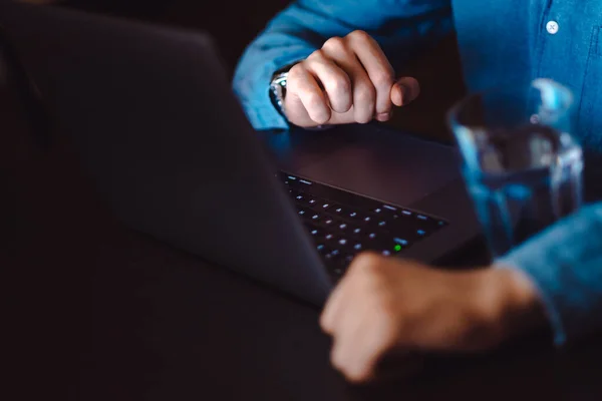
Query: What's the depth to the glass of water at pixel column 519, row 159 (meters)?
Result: About 0.811 m.
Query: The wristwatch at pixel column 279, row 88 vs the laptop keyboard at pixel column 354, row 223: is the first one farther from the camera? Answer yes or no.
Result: yes
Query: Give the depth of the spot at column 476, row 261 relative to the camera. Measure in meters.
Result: The depth is 0.884 m.
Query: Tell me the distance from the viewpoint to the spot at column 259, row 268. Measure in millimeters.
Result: Looks like 899 mm.
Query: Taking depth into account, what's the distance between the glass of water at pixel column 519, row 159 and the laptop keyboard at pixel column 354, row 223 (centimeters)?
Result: That's roughly 19.4 cm.
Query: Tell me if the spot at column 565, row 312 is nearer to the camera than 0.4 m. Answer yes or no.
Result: no
